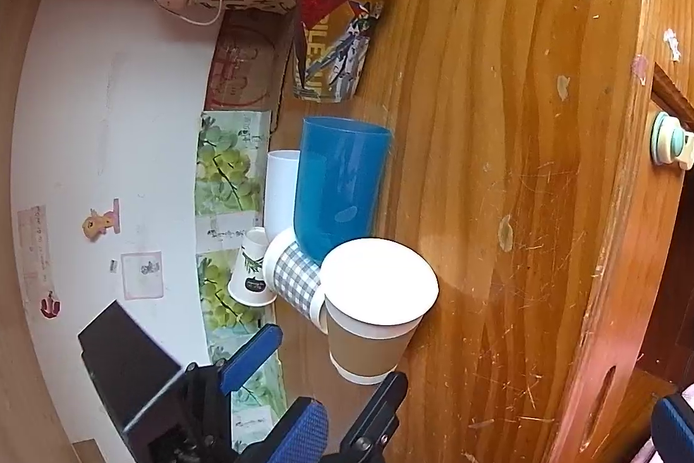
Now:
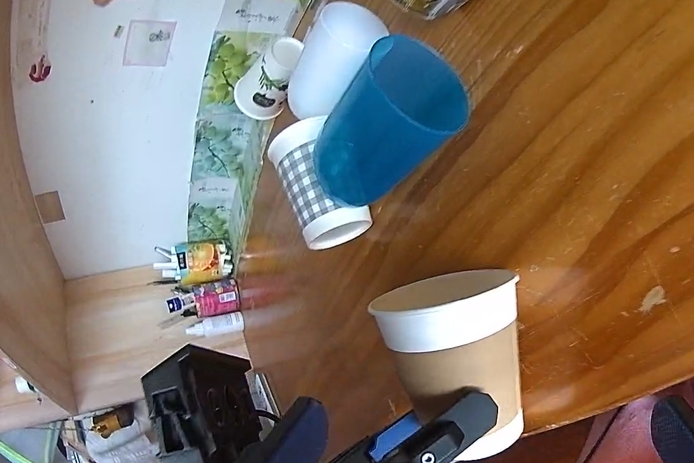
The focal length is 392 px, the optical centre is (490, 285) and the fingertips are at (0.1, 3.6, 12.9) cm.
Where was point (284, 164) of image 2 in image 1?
[277, 272]
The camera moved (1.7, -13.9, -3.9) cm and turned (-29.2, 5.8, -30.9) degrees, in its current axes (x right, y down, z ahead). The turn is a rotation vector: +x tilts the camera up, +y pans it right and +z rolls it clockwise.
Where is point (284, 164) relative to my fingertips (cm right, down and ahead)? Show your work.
Same point in image 1: (277, 272)
Lens distortion: large, but it has little effect on this depth
Corrected for the turn = (277, 272) rotated by (29.2, -5.8, 30.9) degrees = (272, -124)
Shift in y = -124 - 164 = -288 px
Pixels from centre = -124 - 285 = -409 px
Depth = (focal length * move down - pixels from centre * move ahead) / shift = (392 * (-13.9) - (-409) * (-3.9)) / (-288) = (-5448.8 - 1595.1) / (-288) = -7043.9 / (-288) = 24.5 cm
Right of the camera ~ -14.9 cm
Down from the camera ~ -8.8 cm
Offset = (right, down, depth) - fingertips = (-14.9, -8.8, 24.5) - (0.1, 3.6, 12.9) = (-15.0, -12.4, 11.6) cm
Between the fingers? no
